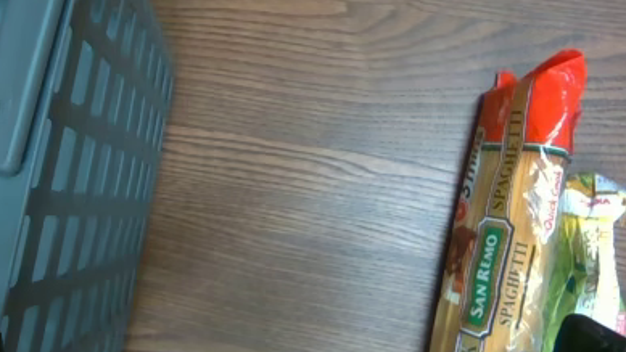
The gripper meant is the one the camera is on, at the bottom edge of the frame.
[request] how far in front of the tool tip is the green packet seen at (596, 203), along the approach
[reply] That'd be 22.6 centimeters.
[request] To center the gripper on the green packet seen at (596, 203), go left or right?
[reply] From what I can see, right.
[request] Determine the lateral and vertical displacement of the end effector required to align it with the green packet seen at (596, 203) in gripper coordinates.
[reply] Go 21.7 centimeters to the right and 10.5 centimeters down.
